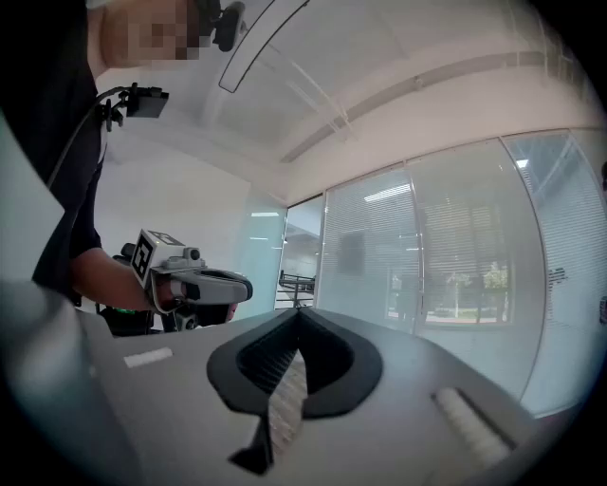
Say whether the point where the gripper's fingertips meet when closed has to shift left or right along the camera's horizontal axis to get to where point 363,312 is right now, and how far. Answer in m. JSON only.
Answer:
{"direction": "right", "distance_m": 0.569}

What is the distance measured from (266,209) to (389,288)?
186.5 cm

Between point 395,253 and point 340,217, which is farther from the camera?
point 340,217

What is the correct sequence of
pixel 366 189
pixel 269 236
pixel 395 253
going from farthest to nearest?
pixel 269 236
pixel 366 189
pixel 395 253

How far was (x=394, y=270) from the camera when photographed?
1051 millimetres

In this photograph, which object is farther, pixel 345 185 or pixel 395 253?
pixel 345 185

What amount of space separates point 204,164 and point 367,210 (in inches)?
82.27

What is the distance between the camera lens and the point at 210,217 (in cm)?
159.8

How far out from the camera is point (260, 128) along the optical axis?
6.538 feet

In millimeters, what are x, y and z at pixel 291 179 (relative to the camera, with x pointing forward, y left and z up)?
(2591, 149, 1084)

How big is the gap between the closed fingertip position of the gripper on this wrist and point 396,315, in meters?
1.247

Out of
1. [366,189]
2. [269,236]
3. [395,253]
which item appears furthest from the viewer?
[269,236]

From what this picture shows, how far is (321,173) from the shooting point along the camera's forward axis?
2.022 metres

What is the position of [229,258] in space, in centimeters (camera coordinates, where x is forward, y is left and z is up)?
(171.7, 88.4, -26.8)

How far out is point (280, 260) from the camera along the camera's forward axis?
7.267ft

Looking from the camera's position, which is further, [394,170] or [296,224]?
[296,224]

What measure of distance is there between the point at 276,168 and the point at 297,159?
522mm

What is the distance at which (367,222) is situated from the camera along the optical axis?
4.428ft

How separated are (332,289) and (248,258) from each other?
45.49 inches

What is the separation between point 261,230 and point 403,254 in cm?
175.8

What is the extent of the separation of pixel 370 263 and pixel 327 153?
1.767 metres

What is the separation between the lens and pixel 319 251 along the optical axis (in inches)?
66.58

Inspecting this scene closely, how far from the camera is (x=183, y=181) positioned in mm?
1420

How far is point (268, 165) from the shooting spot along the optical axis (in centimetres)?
231.8

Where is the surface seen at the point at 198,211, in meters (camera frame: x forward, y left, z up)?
(1.516, 1.216, 0.318)

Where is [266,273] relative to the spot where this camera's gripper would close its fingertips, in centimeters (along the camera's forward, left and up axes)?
(192.5, 48.1, -47.5)

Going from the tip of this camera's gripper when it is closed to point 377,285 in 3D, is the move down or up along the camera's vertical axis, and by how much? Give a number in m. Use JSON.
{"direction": "down", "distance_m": 0.357}
